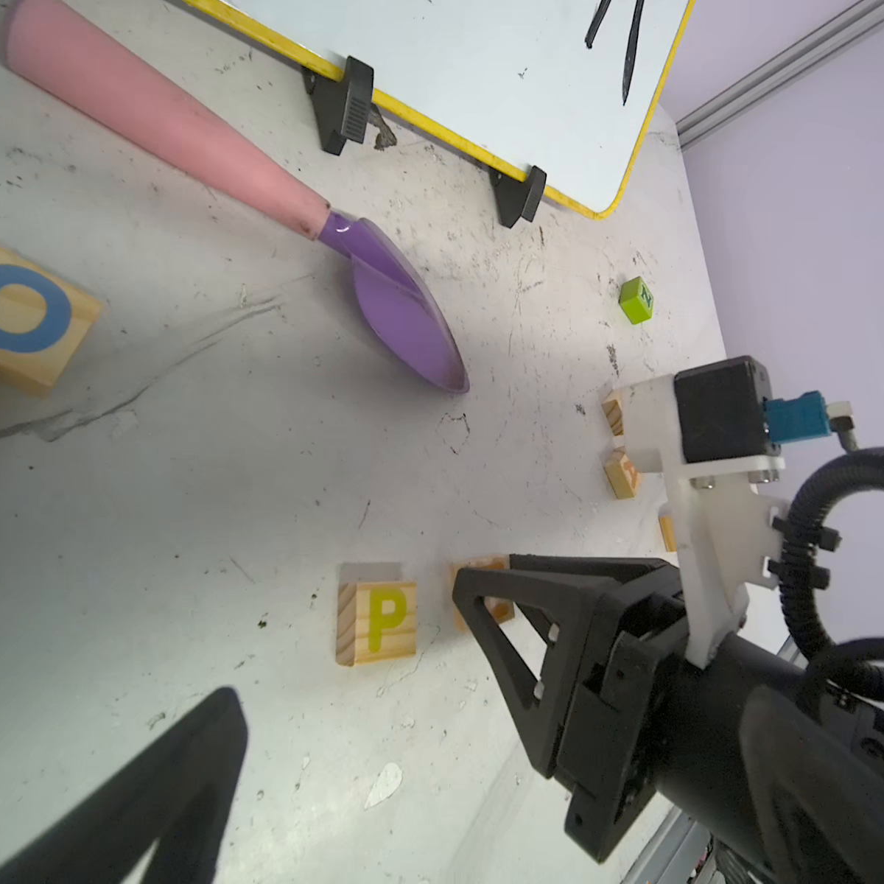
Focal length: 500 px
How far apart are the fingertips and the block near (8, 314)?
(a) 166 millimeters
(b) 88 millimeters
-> (a)
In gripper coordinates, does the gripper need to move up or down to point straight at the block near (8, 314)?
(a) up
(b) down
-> (a)
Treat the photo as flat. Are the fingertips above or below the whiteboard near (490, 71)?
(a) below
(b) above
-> (a)
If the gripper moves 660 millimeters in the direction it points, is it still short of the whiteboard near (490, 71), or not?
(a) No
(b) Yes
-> (a)
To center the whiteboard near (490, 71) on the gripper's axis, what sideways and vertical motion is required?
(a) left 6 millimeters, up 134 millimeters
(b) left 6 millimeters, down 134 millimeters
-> (a)
